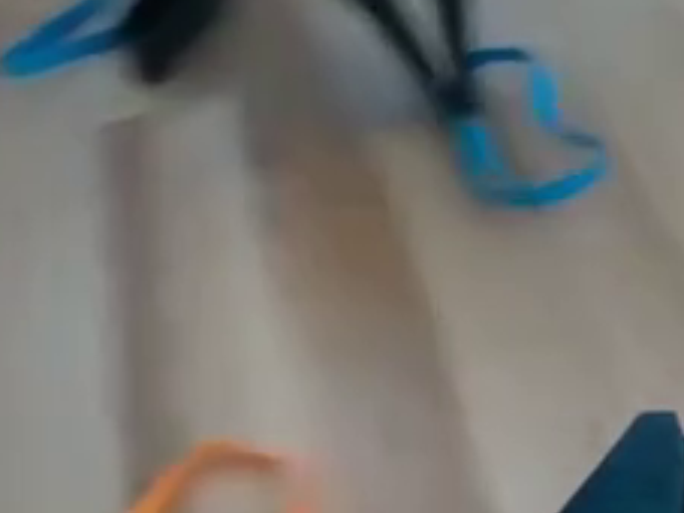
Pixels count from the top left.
I need to know which is nearer the camera, the spot at pixel [360, 442] or the spot at pixel [239, 254]. Reply in plain English.
The spot at pixel [360, 442] is nearer.
Judge whether the spot at pixel [143, 387] lies more than 500 millimeters away from the camera. Reply YES or NO.
NO
I'd like the distance from the camera to the spot at pixel [658, 185]. Reply in plain English.
About 288 millimeters from the camera.
Tell me the distance from the viewpoint to the spot at pixel [598, 321]. Reply in plain English.
The spot at pixel [598, 321] sits about 264 millimeters away.
